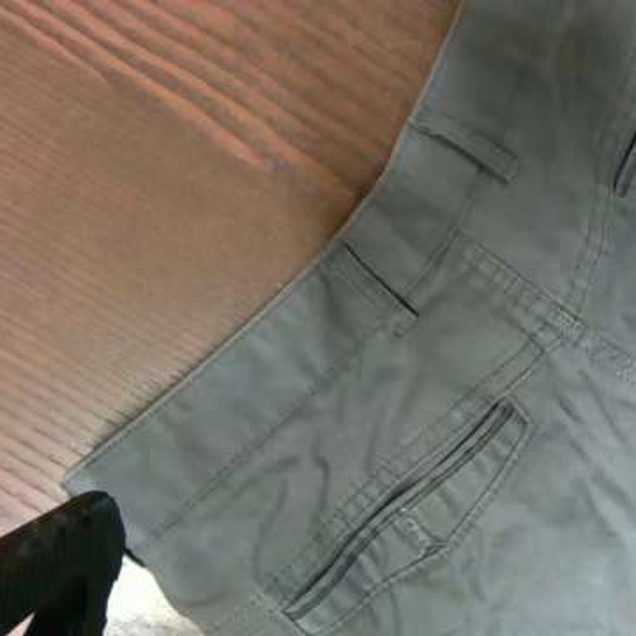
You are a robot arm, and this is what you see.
The left/right displacement of the grey garment @ (620, 311) relative to the tool tip is 109 mm right.
The forward distance from the fingertips along the approach axis to the grey garment @ (620, 311) is 179 mm.
